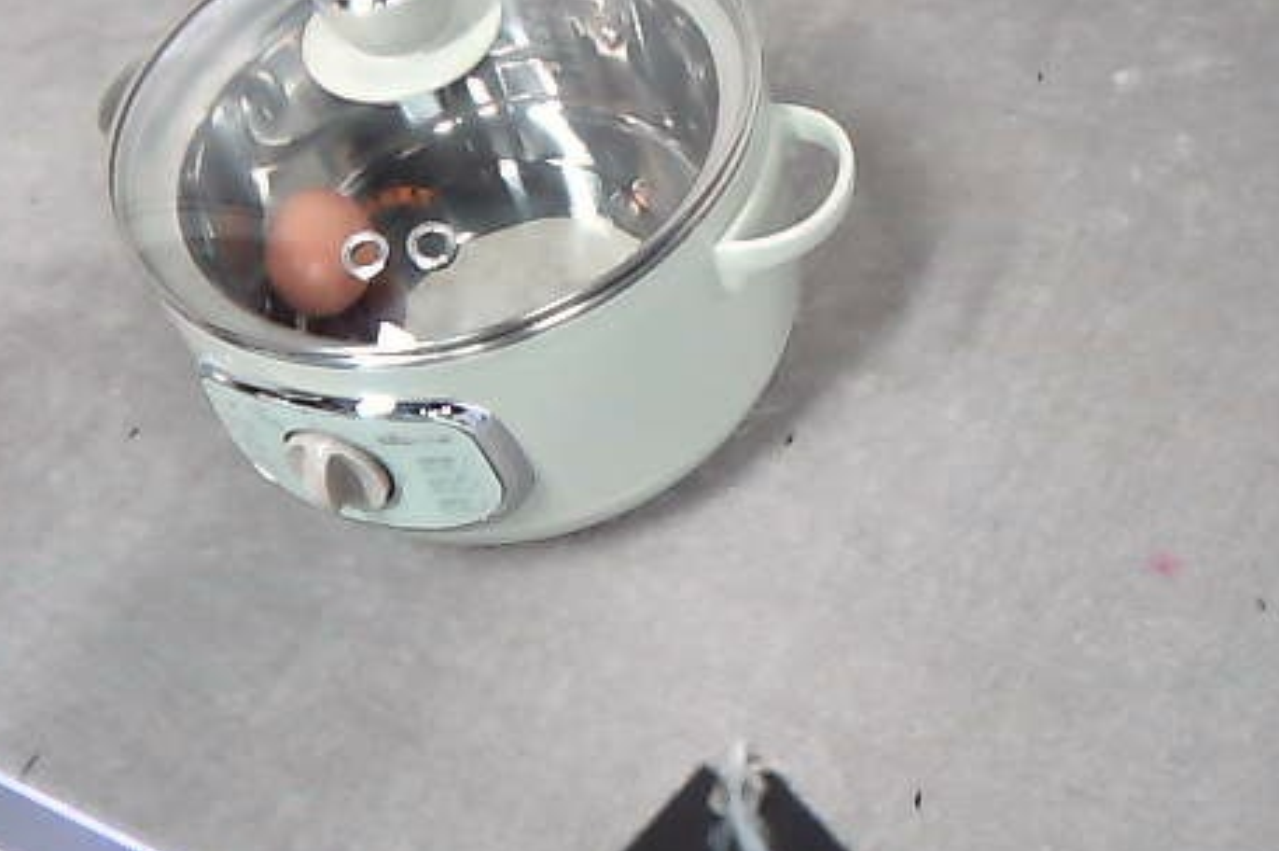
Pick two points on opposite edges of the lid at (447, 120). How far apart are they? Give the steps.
Real size ~ 23.5 cm
Endpoints: (115, 209), (753, 39)
Size in the image = sqrt((753 - 115)**2 + (209 - 39)**2) = 660 px
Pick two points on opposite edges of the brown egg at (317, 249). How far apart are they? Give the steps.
Real size ~ 5.0 cm
Endpoints: (317, 191), (317, 314)
Size in the image = 314 - 191 = 123 px
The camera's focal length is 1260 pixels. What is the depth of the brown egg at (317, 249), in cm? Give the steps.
Distance from the camera = focal length * real size / size in the image = 1260 * 5.0 / 123 = 51.2 cm
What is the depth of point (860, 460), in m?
0.518
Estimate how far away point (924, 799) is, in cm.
44.6
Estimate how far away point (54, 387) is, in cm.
58.7
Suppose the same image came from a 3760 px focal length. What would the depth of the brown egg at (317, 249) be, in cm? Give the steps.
Distance from the camera = focal length * real size / size in the image = 3760 * 5.0 / 123 = 152.8 cm
